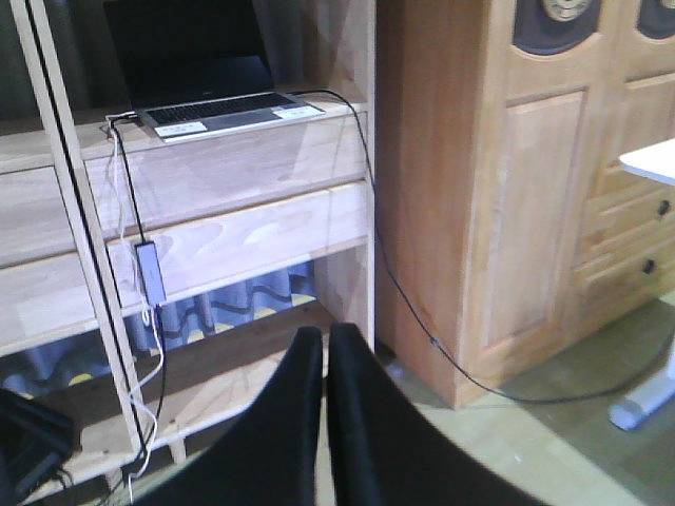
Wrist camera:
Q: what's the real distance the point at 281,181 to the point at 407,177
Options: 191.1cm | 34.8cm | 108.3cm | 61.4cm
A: 34.8cm
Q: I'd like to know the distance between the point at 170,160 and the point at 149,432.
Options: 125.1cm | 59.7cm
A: 59.7cm
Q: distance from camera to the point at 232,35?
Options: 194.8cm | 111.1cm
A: 111.1cm
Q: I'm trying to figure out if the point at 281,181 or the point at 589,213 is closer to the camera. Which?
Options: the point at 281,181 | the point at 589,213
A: the point at 281,181
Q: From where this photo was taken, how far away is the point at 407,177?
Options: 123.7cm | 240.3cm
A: 123.7cm
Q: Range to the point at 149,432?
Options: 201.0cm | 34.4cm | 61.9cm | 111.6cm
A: 111.6cm
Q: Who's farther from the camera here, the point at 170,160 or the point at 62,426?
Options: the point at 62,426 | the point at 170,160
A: the point at 62,426
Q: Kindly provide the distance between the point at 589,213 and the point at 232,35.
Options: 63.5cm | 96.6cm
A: 96.6cm
